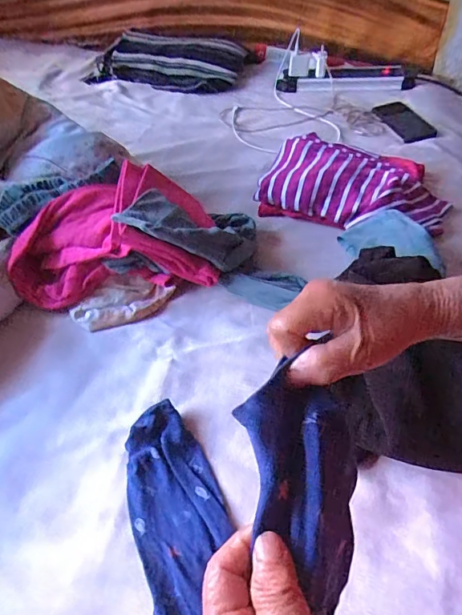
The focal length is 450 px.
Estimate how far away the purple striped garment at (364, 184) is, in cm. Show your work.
Edges: (263, 175), (451, 205)
Real size ≈ 33.1 cm
Size in pixels = √((451 − 263)² + (205 − 175)²) = 190 px
Distance = focal length × real size / size in pixels = 450 × 33.1 / 190 = 78.4 cm
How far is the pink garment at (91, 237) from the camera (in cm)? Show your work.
Edges: (8, 257), (213, 225)
Real size ≈ 30.5 cm
Size in pixels = √((213 − 8)² + (257 − 225)²) = 207 px
Distance = focal length × real size / size in pixels = 450 × 30.5 / 207 = 66.3 cm
